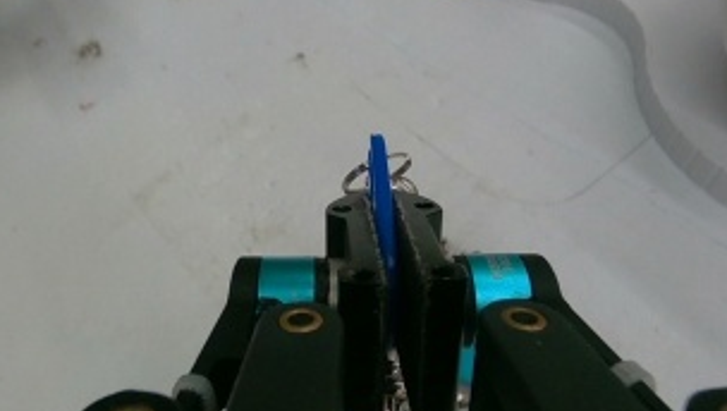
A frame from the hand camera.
Pixel [426, 275] is at a depth of 3.2 inches.
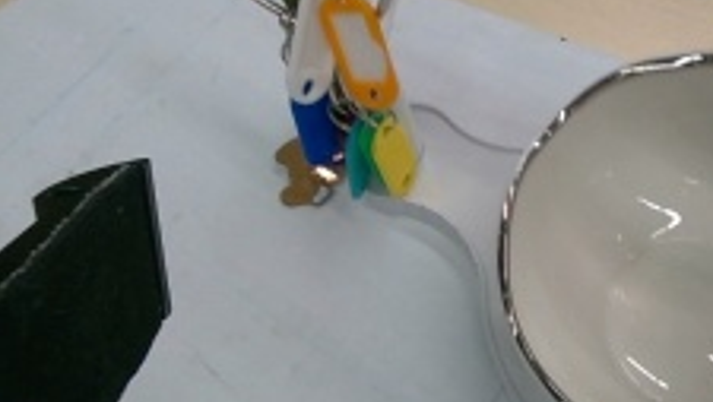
Pixel [20, 305] is at a depth of 2.6 inches.
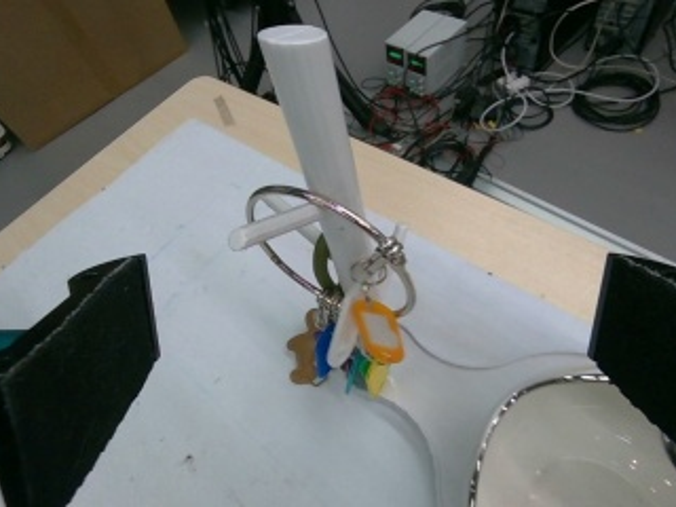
Pixel [499, 412] is at a depth of 8.6 inches.
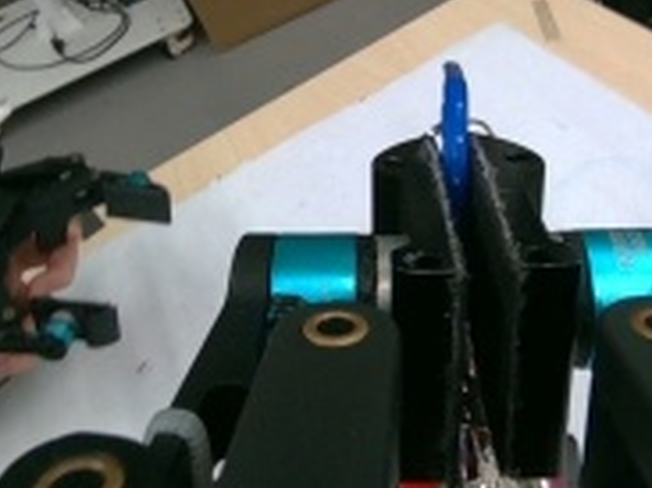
Pixel [336, 147] is at a depth of 22.6 inches.
